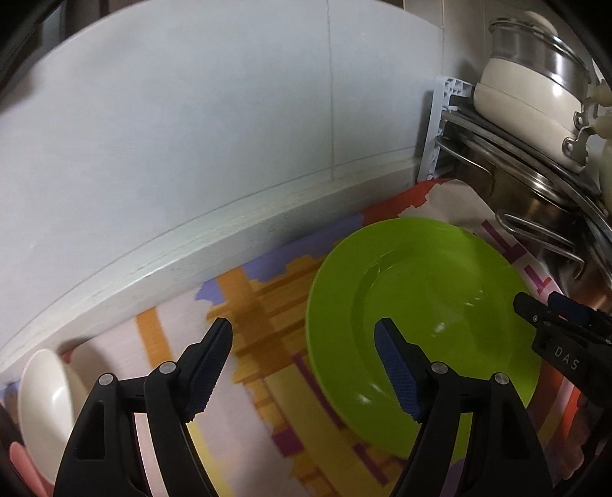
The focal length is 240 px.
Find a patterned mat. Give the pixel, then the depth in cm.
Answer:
(245, 306), 17.8 cm

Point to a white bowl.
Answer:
[46,405]

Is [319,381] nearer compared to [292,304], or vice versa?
[319,381]

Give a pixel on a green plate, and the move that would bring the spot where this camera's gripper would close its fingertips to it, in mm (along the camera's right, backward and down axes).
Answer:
(432, 306), offset (106, -39, 3)

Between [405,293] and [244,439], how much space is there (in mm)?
162

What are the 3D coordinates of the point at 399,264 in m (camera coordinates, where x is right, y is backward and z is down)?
(0.084, -0.194, 0.004)

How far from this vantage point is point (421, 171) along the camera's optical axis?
0.253m

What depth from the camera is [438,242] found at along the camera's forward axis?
199 millimetres

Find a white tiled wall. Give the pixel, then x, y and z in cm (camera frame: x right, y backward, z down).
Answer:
[214,126], at (-6.0, -13.3, -9.0)

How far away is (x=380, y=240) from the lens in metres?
0.200

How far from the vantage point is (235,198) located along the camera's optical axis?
181 mm

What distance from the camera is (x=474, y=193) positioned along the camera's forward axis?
0.194 meters

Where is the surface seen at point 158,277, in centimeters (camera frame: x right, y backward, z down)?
(-11.8, -16.5, 1.4)

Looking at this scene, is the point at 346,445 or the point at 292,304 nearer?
the point at 346,445

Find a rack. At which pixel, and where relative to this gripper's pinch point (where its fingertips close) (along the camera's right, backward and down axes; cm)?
(437, 130), offset (15.0, -7.1, -17.9)

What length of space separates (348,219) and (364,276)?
2.88 inches

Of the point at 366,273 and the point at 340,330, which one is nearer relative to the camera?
the point at 340,330

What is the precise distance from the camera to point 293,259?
20.3 centimetres

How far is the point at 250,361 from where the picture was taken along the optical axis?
0.153 metres

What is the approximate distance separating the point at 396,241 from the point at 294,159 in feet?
0.377

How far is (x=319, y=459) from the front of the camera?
10.6 centimetres

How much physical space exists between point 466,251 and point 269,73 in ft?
0.747
